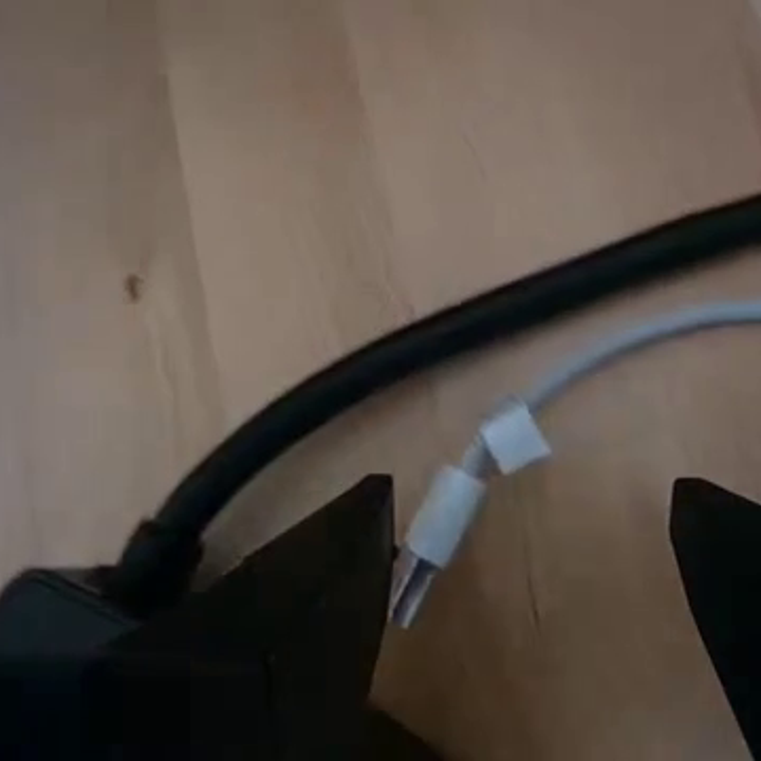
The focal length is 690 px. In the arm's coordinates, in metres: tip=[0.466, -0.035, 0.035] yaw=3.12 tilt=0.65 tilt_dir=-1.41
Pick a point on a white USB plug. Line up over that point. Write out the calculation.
White USB plug: at (434, 527)
Spot straight below the gripper: (536, 523)
Offset right in the picture ≈ -0.018 m
Offset up in the picture ≈ -0.001 m
Picture right, in the arm's axes = (cos(yaw), sin(yaw)) = (cos(3.12), sin(3.12)) = (-1.000, 0.022)
Picture up, in the arm's axes = (-sin(yaw), cos(yaw)) = (-0.022, -1.000)
Move = offset right · picture right + offset up · picture up = -0.018 · (-1.000, 0.022) + (-0.001) · (-0.022, -1.000) = (0.018, 0.001) m
Target = tip + move = (0.466, -0.035) + (0.018, 0.001) = (0.484, -0.034) m
Length of the move = √(0.018² + 0.001²) = 0.018 m
Lined up to begin with (within 0.02 m)? 0.018 < 0.02, so yes
